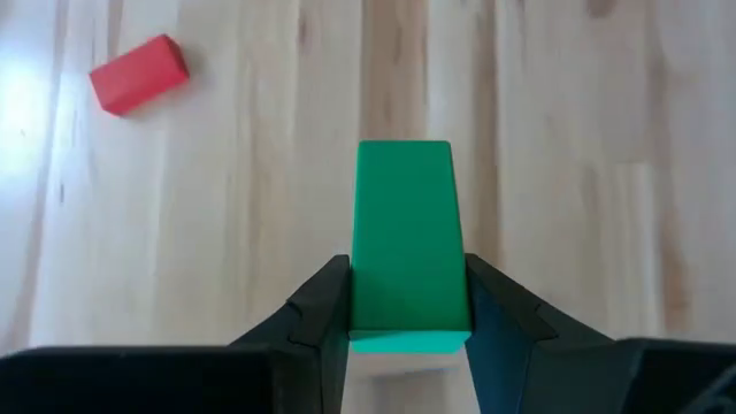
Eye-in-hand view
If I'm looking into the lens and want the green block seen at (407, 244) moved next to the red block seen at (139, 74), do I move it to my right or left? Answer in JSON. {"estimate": "right"}
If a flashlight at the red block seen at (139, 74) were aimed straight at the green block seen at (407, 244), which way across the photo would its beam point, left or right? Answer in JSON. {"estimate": "right"}
